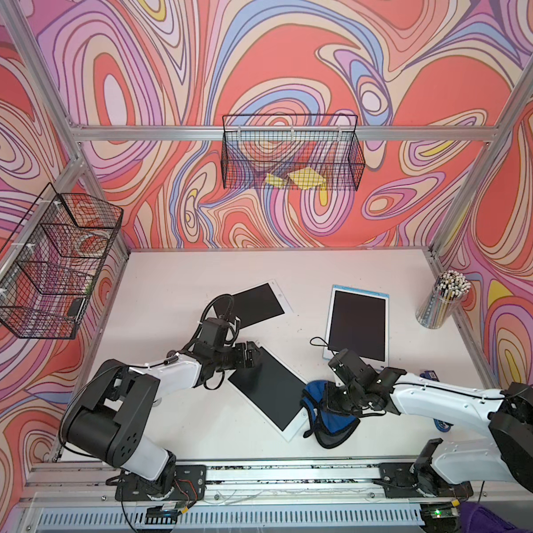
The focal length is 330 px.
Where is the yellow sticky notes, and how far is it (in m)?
(304, 177), 0.923 m
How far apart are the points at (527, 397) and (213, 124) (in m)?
0.920
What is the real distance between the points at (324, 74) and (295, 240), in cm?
56.5
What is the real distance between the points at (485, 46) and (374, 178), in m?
0.392
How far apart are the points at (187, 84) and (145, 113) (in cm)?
14.4
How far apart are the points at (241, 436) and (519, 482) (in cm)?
57.1
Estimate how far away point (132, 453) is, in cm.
47.6
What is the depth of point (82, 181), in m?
0.995
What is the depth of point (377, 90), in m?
0.862
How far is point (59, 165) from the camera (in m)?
0.889
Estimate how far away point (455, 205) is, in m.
1.130
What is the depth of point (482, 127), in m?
0.914
